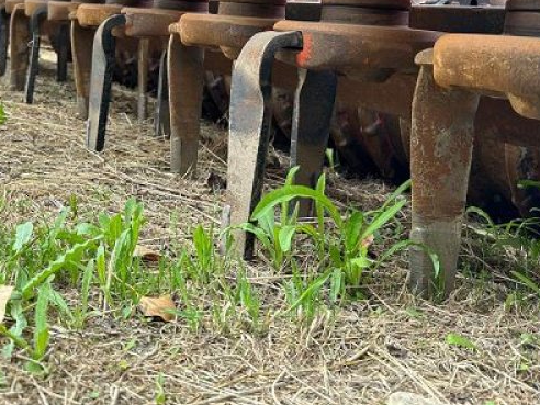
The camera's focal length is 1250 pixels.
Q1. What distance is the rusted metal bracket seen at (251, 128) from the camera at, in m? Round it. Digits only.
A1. 1.74

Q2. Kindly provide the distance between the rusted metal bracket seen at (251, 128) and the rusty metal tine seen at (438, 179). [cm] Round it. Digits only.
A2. 29

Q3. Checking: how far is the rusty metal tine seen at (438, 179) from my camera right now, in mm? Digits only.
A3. 1572

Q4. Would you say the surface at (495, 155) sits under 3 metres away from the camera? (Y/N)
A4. Y

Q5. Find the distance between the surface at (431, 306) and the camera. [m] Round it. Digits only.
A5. 1.56

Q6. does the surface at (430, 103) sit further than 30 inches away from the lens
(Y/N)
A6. Y

